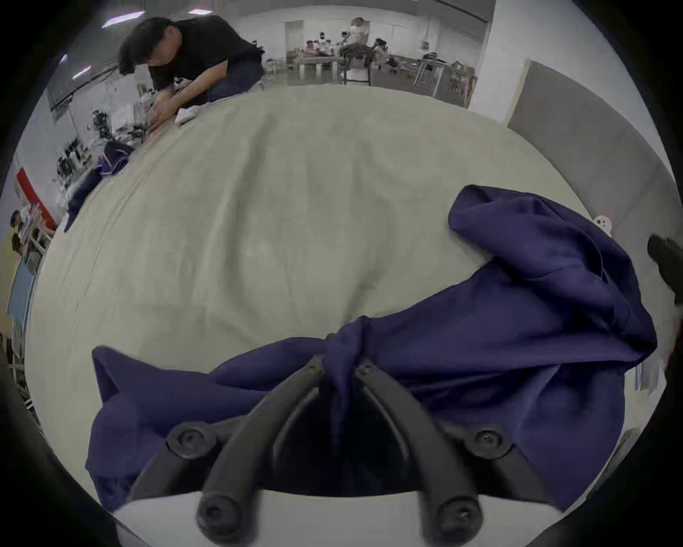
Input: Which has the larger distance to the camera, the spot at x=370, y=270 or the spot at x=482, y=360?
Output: spot at x=370, y=270
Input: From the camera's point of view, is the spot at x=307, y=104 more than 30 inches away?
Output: Nope
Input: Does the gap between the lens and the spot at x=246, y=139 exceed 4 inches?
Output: Yep
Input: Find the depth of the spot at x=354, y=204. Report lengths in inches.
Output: 6.6
